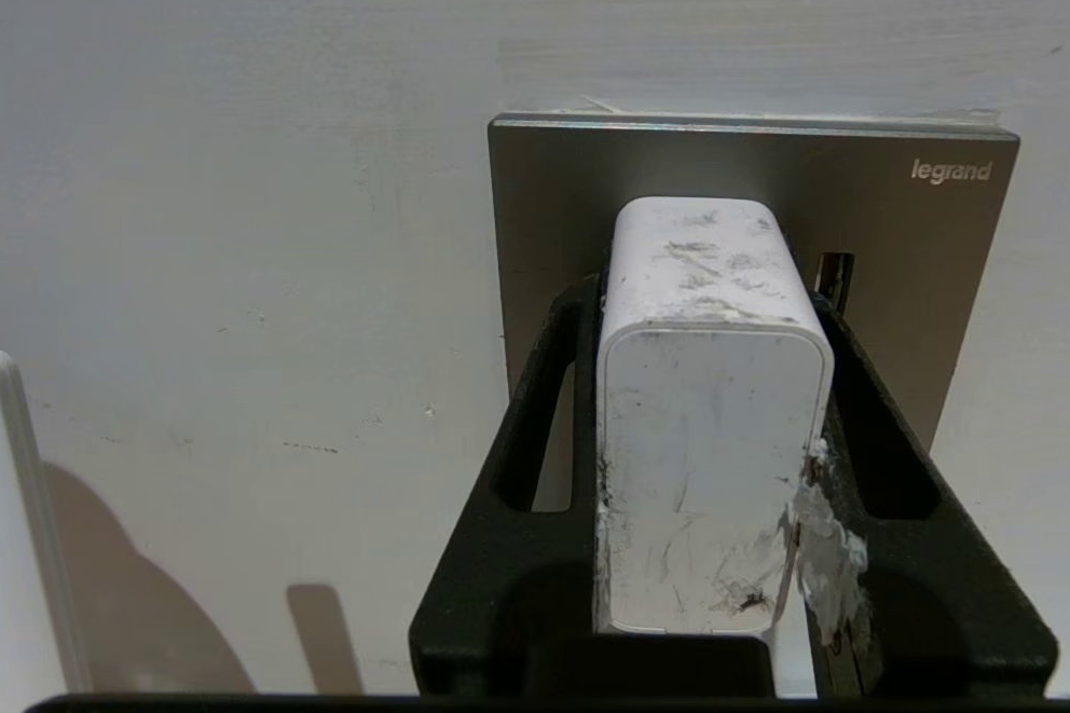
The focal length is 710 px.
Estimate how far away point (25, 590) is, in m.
0.089
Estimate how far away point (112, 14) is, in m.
0.120
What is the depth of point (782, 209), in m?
0.125
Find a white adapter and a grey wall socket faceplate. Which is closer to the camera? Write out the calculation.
White adapter: pixel (711, 443), depth ≈ 9.7 cm
Grey wall socket faceplate: pixel (930, 261), depth ≈ 12.9 cm
Comparison: 9.7 < 12.9
Closer to the camera: white adapter
